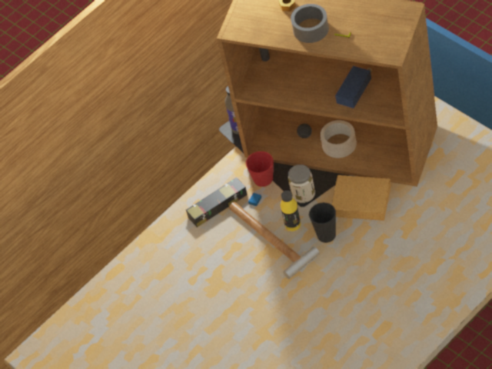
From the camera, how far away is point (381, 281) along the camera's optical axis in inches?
209.09

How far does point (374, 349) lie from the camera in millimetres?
5185

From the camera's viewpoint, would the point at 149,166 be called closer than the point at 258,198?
No

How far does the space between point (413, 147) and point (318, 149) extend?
1.126ft

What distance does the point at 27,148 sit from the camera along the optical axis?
17.997ft

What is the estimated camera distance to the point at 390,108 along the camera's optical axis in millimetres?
5330

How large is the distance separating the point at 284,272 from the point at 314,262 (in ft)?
0.30

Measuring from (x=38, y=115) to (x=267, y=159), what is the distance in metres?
0.64

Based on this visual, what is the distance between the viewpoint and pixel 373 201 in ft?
17.83

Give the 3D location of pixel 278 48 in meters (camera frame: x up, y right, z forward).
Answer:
(0.354, 0.085, 5.189)

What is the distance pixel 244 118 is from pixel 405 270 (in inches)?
24.89

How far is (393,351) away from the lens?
5172 millimetres

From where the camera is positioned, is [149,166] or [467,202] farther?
[149,166]

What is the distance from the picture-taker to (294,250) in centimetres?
538.9

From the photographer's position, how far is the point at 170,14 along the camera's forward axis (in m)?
5.67

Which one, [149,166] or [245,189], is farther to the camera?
[149,166]

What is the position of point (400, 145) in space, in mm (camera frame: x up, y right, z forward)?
(108, 431, 5564)
